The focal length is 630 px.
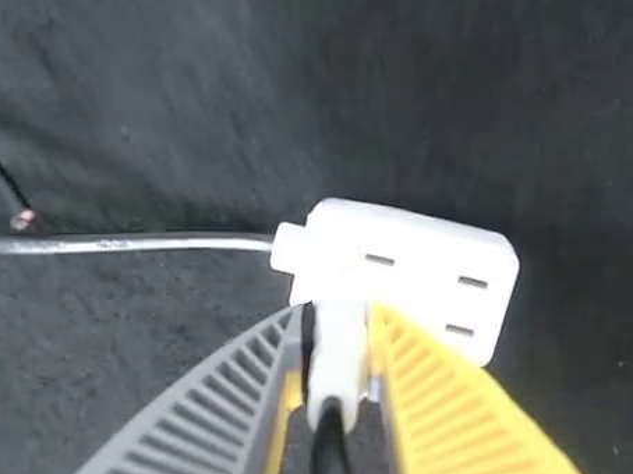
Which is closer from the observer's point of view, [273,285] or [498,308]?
[498,308]

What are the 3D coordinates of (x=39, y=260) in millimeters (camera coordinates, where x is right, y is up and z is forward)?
(-72, -6, 170)

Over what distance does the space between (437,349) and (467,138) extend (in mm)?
60

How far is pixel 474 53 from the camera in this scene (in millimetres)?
147

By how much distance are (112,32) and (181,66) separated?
0.018 meters

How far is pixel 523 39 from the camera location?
0.478 ft

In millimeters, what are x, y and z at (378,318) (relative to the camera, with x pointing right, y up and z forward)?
(12, -16, 125)

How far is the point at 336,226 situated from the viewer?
0.490ft

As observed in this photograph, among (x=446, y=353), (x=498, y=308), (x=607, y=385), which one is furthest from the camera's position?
(x=607, y=385)

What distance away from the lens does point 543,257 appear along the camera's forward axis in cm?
15.8

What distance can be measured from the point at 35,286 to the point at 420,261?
10.1 cm

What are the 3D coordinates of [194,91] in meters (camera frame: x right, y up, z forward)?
(-0.030, 0.035, 0.155)

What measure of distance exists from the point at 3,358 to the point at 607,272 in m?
0.161

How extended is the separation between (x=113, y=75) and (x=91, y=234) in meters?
0.040

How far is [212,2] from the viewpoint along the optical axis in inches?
5.89

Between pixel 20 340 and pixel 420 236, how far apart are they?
0.111 m

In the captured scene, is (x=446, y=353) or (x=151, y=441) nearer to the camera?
(x=151, y=441)

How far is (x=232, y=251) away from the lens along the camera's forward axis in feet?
0.542

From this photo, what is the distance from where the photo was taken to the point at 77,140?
0.161m

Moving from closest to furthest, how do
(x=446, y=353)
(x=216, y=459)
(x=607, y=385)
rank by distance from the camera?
(x=216, y=459) < (x=446, y=353) < (x=607, y=385)

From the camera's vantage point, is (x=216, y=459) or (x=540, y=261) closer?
(x=216, y=459)

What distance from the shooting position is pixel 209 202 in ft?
0.532

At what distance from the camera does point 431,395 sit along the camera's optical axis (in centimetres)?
10.5
